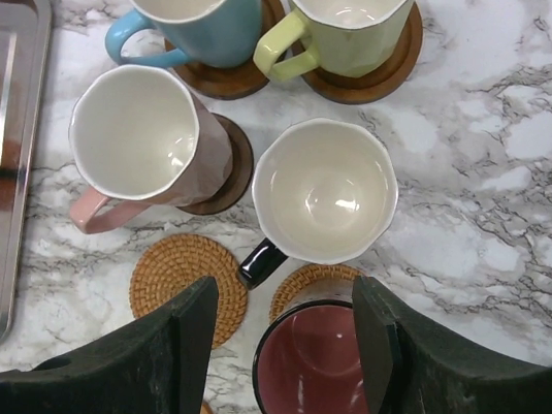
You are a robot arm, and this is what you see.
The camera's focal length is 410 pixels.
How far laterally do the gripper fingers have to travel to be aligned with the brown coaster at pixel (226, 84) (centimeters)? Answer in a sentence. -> The lateral move that lines the hand up with the brown coaster at pixel (226, 84) is 6 centimeters to the left.
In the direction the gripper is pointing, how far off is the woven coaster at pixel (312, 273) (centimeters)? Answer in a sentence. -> Along where the gripper points, the separation between its tips and the woven coaster at pixel (312, 273) is 11 centimeters.
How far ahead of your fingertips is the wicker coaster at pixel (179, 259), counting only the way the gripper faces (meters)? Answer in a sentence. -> Moving straight along its axis, the tool tip reaches the level of the wicker coaster at pixel (179, 259) after 0.13 meters.
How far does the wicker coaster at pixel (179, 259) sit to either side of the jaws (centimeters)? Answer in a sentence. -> The left/right gap between the gripper fingers and the wicker coaster at pixel (179, 259) measures 10 centimeters to the left.
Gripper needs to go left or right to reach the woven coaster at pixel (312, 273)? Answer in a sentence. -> To reach the woven coaster at pixel (312, 273), the hand has to go right.
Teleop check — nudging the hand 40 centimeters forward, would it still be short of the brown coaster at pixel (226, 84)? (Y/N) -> N
